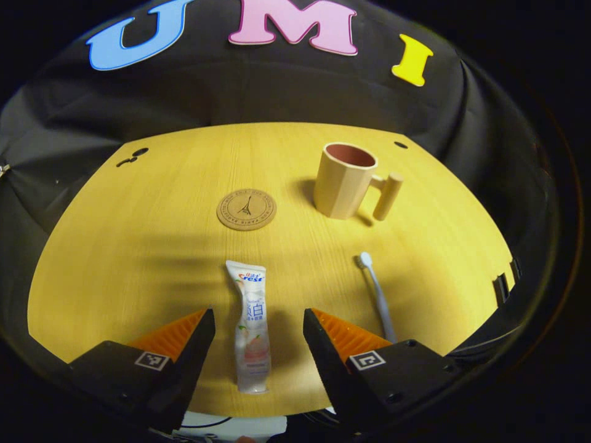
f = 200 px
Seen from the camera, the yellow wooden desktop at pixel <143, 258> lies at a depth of 213 mm.
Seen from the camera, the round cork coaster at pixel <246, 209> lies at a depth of 301 mm.
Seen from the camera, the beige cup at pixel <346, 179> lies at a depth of 250 mm.
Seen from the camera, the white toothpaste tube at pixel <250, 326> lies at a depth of 160 mm.
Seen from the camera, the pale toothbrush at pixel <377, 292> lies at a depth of 228 mm.
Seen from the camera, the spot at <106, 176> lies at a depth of 330 mm.
